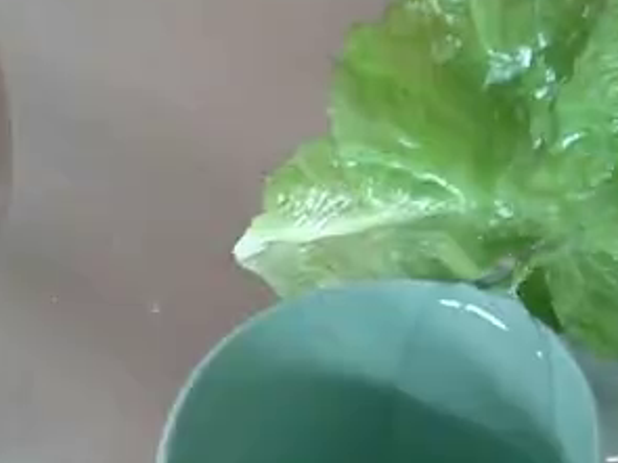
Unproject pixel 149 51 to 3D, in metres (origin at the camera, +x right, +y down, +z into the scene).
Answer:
(-0.073, -0.085, 0.411)

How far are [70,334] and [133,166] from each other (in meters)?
0.141

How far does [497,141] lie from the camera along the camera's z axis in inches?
8.11

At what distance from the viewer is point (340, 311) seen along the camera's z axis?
0.138m

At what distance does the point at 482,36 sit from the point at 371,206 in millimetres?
59

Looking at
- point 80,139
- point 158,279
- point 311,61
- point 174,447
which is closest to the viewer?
point 174,447

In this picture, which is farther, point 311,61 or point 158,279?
point 158,279

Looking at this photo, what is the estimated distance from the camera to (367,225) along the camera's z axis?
241 millimetres

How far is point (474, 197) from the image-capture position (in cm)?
21.4

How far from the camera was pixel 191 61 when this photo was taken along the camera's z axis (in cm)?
38.8

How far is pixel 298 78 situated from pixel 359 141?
0.132 meters

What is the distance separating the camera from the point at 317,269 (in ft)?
0.848

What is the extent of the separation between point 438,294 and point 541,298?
0.317ft

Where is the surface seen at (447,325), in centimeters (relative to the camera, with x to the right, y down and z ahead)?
(2.3, 1.6, 13.4)

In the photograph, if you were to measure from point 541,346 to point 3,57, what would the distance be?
1.542ft

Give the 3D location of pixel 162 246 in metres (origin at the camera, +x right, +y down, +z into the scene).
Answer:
(-0.072, 0.008, 0.431)

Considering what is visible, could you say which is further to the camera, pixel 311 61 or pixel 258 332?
pixel 311 61

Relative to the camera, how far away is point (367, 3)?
0.303 metres

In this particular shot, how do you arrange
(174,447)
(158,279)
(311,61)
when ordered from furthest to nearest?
(158,279) → (311,61) → (174,447)

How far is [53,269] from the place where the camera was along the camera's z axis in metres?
0.526

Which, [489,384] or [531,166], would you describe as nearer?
[489,384]

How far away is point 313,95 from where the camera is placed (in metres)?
0.332
